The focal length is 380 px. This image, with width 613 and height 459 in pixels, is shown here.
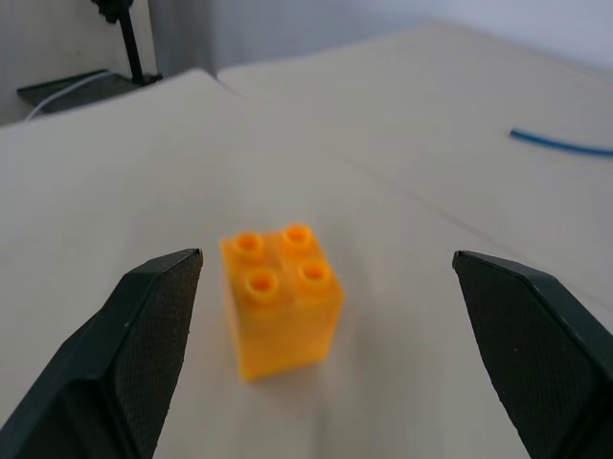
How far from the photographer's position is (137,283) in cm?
7.2

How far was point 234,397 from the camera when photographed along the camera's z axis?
0.12 meters

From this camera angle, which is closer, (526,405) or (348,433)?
(526,405)

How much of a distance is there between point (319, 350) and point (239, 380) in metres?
0.03

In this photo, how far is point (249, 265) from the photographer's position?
0.12 meters

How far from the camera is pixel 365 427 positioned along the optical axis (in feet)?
0.39

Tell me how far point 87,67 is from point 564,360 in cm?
100.7

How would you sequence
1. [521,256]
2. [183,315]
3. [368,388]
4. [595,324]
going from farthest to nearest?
[521,256] → [368,388] → [183,315] → [595,324]

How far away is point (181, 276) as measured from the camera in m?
0.09

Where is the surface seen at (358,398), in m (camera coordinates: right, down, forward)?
(0.017, 0.056, 0.125)

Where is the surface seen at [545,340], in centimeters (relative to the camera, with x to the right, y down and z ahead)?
(4.3, 2.0, 6.7)

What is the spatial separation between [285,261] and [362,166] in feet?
0.39

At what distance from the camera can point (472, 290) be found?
0.308 ft

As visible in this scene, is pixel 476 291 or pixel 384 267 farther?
pixel 384 267

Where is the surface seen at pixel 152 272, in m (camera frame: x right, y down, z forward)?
(-0.031, 0.008, 0.076)

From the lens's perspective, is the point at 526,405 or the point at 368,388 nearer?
the point at 526,405

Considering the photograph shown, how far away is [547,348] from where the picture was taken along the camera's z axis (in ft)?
0.22

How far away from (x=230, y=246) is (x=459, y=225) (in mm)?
124

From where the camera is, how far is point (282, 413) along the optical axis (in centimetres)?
11.8

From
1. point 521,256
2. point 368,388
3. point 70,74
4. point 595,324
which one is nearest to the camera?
point 595,324

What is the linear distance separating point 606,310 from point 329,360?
0.12m

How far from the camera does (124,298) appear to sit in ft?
0.22
